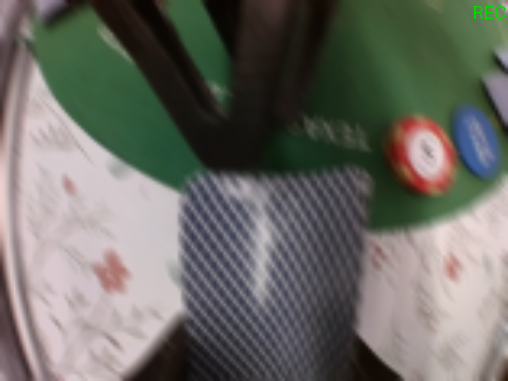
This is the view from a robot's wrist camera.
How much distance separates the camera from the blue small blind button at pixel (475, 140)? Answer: 13.2cm
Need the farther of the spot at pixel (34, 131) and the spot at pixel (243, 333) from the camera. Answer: the spot at pixel (34, 131)
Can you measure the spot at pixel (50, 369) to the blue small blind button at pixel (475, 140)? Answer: 29.0cm
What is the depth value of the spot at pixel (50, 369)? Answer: 9.7cm
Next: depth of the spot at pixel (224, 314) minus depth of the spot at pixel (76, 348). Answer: -2.5cm
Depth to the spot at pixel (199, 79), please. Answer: 6.2cm
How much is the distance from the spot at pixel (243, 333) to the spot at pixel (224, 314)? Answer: 0.8cm
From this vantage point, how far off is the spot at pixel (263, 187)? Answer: 8.2cm
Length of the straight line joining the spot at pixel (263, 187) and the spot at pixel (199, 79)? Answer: 3.7cm
